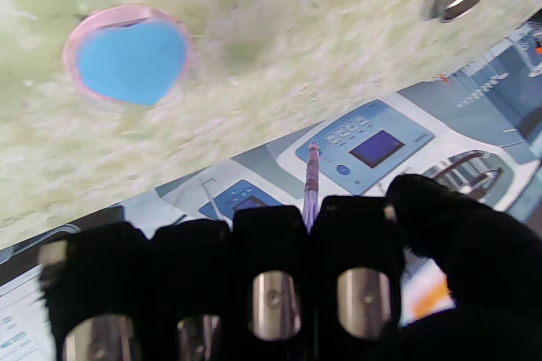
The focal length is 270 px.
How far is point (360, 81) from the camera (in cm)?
48.9
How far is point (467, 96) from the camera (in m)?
0.830
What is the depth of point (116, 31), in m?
0.174
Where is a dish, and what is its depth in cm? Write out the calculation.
Pixel: (126, 59)
Edge pixels: (69, 36), (185, 71)
Size in the image = √((185 - 69)² + (71 - 36)²) = 121 px
Real size ≈ 8.8 cm
Depth = focal length × real size / size in the image = 270 × 8.8 / 121 = 19.6 cm
